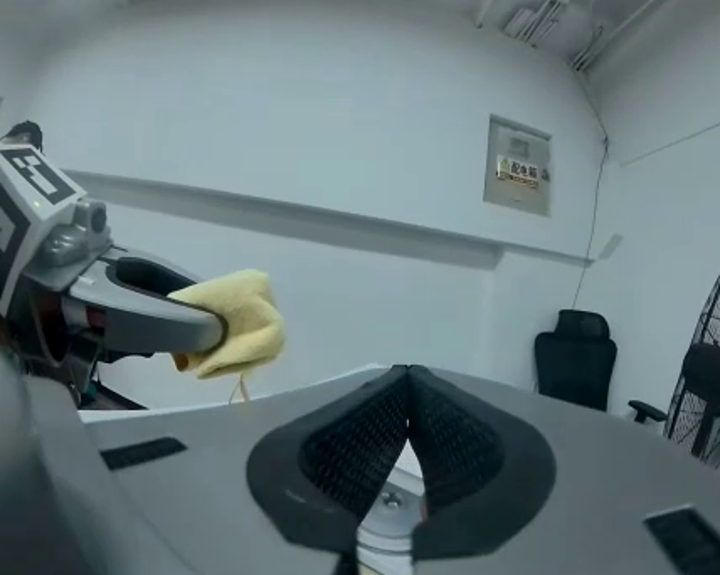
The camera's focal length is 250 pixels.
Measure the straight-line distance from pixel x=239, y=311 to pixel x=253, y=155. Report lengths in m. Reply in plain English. Pixel x=239, y=311 and pixel x=253, y=155 sit about 1.238 m from each other.
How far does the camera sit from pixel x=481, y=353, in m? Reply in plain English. Measured from the camera, pixel x=481, y=353 is 1.324 m away.
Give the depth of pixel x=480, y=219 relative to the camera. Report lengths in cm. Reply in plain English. Pixel x=480, y=219 sits 116.2 cm from the camera.
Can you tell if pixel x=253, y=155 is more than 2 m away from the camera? No
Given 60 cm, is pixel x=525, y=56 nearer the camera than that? No
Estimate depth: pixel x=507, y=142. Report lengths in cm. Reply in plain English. Along the camera's viewing axis, pixel x=507, y=142 is 114.1 cm out.
